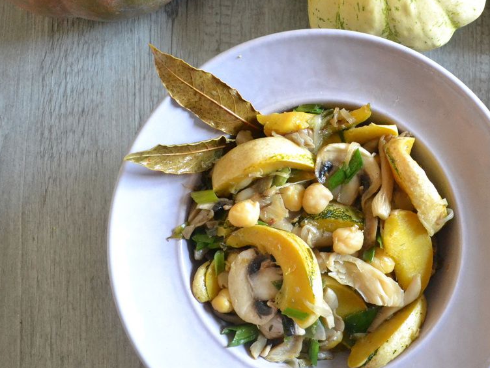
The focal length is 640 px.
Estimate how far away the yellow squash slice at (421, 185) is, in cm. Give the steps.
Endpoints: (392, 136), (439, 229)
True size ~ 5.2 cm
Size in the image = sqrt((439 - 392)**2 + (229 - 136)**2) = 104 px
Distance from the camera = focal length * true size / size in the image = 640 * 5.2 / 104 = 32.0 cm
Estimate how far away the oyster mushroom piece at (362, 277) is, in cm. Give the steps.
Endpoints: (322, 253), (403, 305)
True size ~ 4.8 cm
Size in the image = sqrt((403 - 322)**2 + (305 - 253)**2) = 96 px
Distance from the camera = focal length * true size / size in the image = 640 * 4.8 / 96 = 32.0 cm
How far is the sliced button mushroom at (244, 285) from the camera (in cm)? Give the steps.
Endpoints: (238, 253), (261, 325)
True size ~ 3.8 cm
Size in the image = sqrt((261 - 238)**2 + (325 - 253)**2) = 76 px
Distance from the camera = focal length * true size / size in the image = 640 * 3.8 / 76 = 32.0 cm
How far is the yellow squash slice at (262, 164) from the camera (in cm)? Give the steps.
Endpoints: (211, 174), (311, 153)
True size ~ 5.0 cm
Size in the image = sqrt((311 - 211)**2 + (174 - 153)**2) = 102 px
Distance from the camera = focal length * true size / size in the image = 640 * 5.0 / 102 = 31.4 cm
